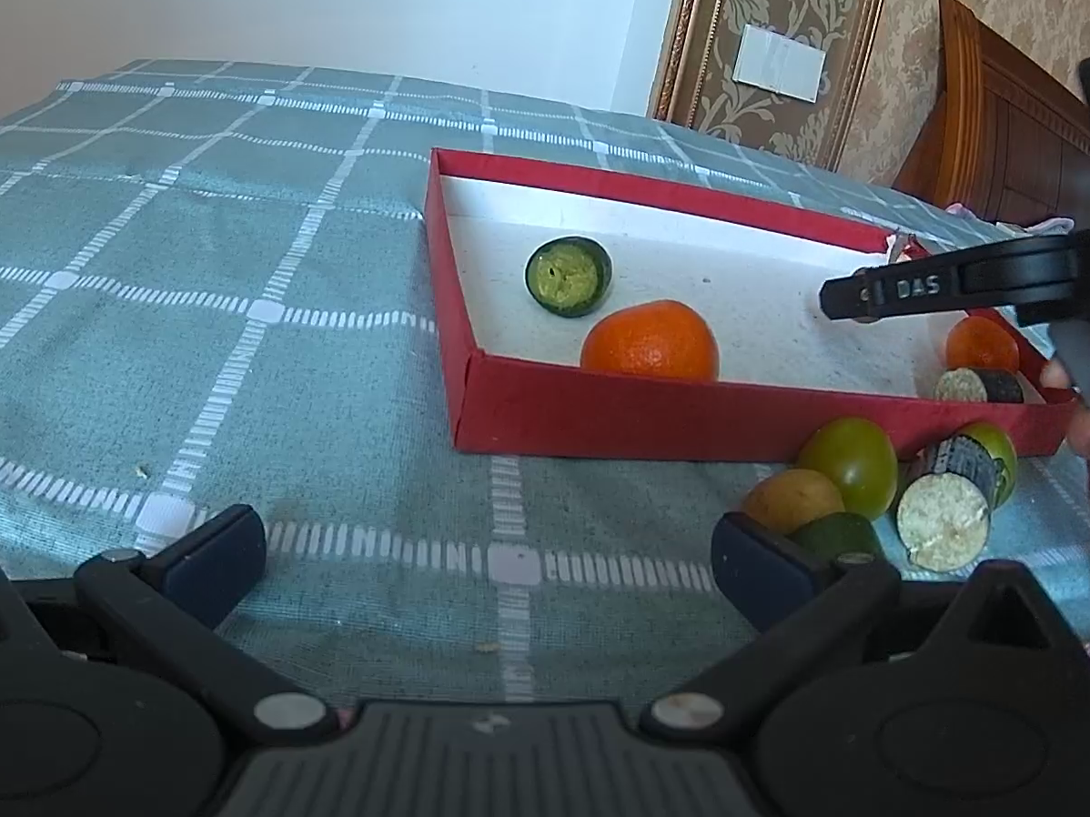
For the green half fruit, the width is 3.4 centimeters.
Measured point to point, the green half fruit at (568, 277) and the tray at (689, 414) are 8.8 centimeters apart.
